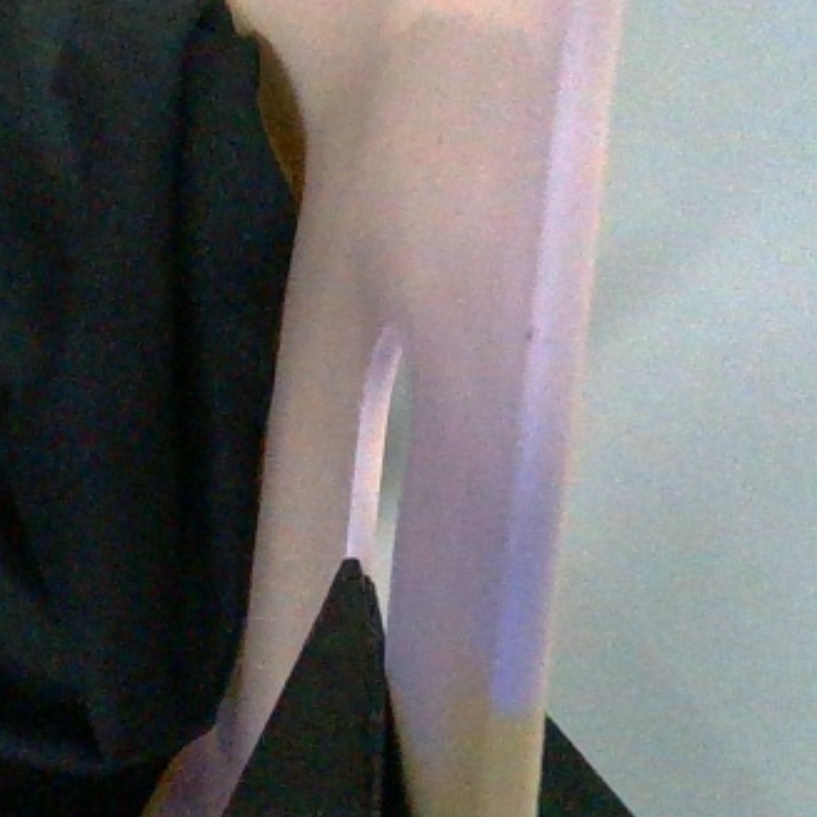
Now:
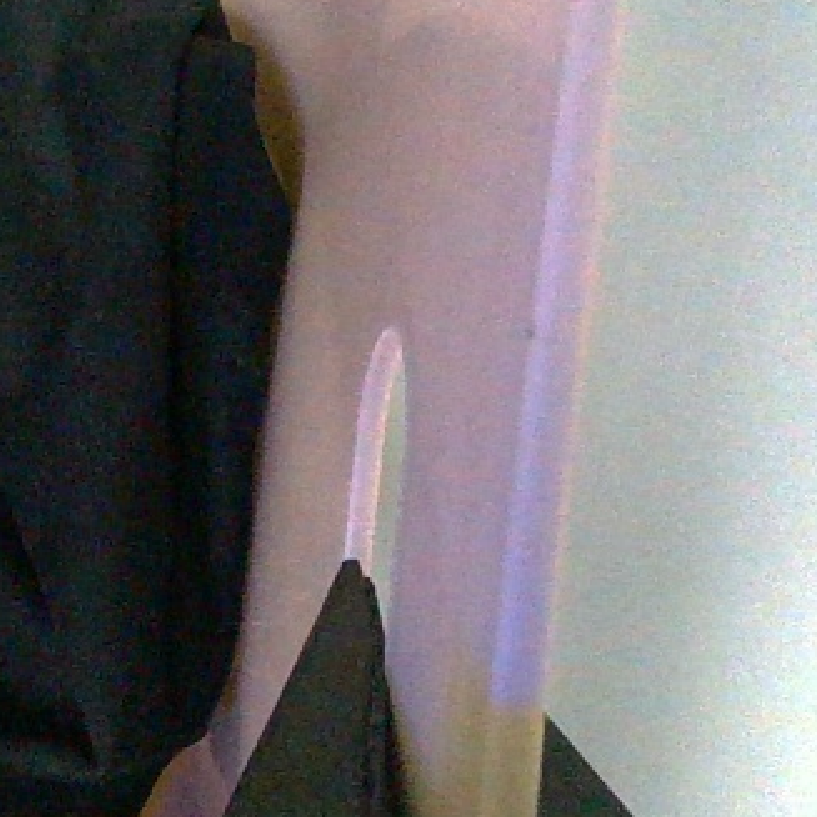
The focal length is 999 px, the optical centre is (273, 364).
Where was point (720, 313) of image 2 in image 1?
[723, 311]
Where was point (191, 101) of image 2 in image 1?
[200, 105]
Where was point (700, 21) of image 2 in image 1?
[704, 21]
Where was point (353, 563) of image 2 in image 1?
on the gripper
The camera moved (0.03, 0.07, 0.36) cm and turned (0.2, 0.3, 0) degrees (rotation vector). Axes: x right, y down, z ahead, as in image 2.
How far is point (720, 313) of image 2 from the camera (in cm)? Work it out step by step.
Same point in image 1: (723, 311)
Lens distortion: small
With the camera's turn undone = (723, 311) rotated by (-0.2, -0.3, 0) degrees = (717, 315)
Parallax in x = 717 - 720 = -3 px, too small to triangulate
Depth ~ 31.4 cm
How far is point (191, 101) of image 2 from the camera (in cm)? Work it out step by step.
Same point in image 1: (200, 105)
Lens distortion: small
With the camera's turn undone = (200, 105) rotated by (-0.2, -0.3, 0) degrees = (195, 109)
Parallax in y = 109 - 101 = 8 px, too small to triangulate
Depth ~ 19.2 cm
